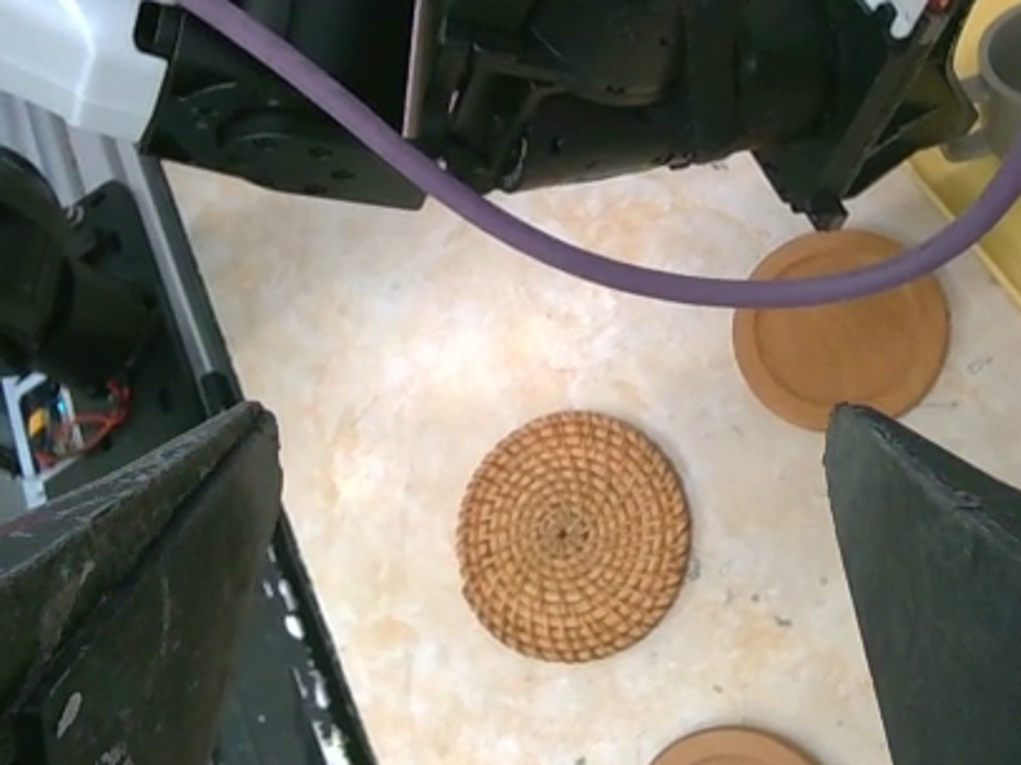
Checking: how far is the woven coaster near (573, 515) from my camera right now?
43.3 cm
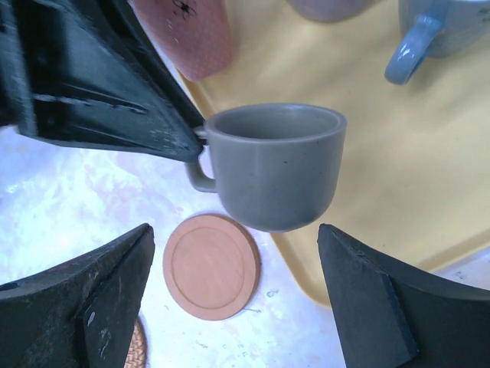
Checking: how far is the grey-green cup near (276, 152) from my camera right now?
11.8 cm
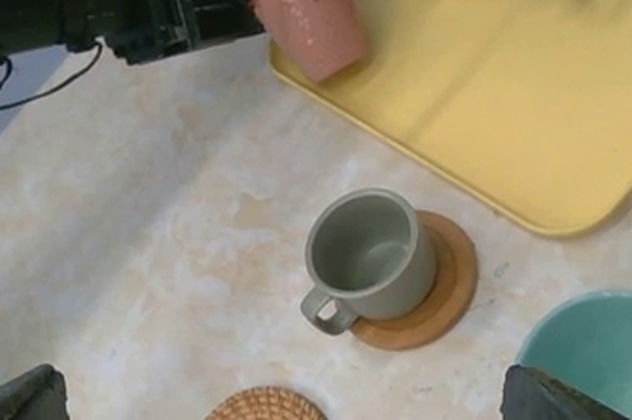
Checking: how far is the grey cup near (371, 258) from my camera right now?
44.8 cm
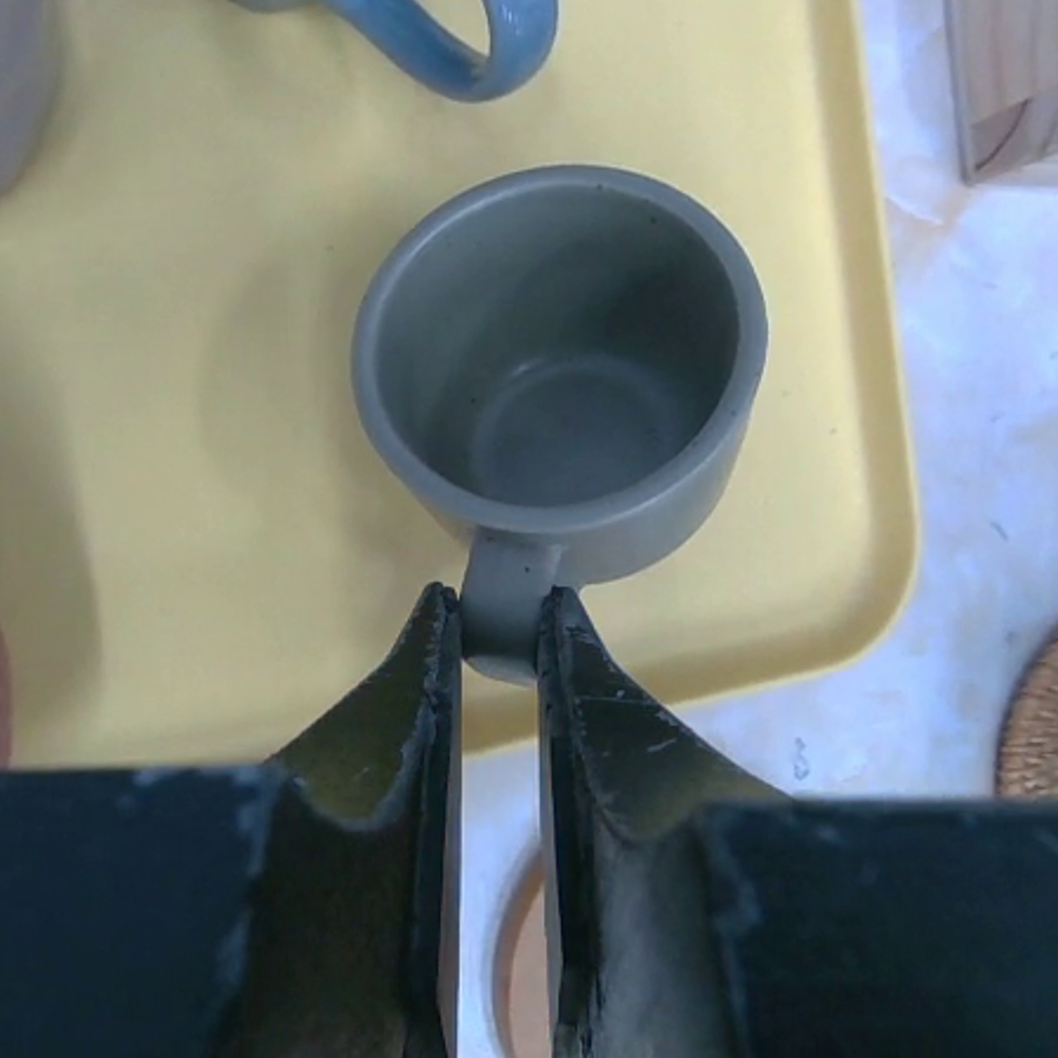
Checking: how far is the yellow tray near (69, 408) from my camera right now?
17.6 cm
